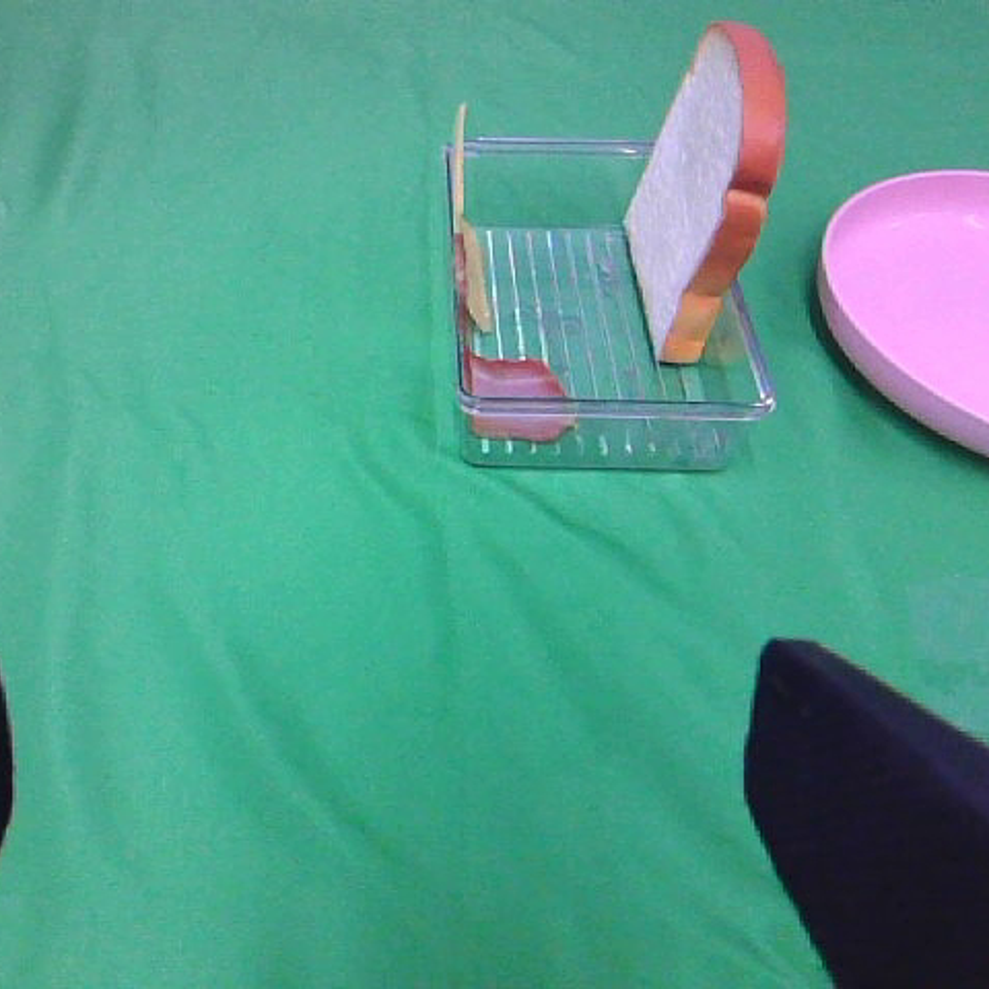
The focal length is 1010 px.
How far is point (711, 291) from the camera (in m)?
0.47
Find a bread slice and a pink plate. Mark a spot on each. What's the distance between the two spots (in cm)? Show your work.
Bread slice: pixel (695, 217), depth ≈ 46.5 cm
Pink plate: pixel (928, 279), depth ≈ 54.8 cm
Gap in the image plane ≈ 15.0 cm
Depth gap = 54.8 - 46.5 = 8.3 cm
Total distance = √(gap in the image plane² + depth gap²) = √(15.0² + 8.3²) = 17.1 cm
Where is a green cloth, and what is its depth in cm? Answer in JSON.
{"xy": [378, 711], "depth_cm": 38.5}
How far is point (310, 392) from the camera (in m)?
0.49
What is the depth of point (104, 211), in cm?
57.3
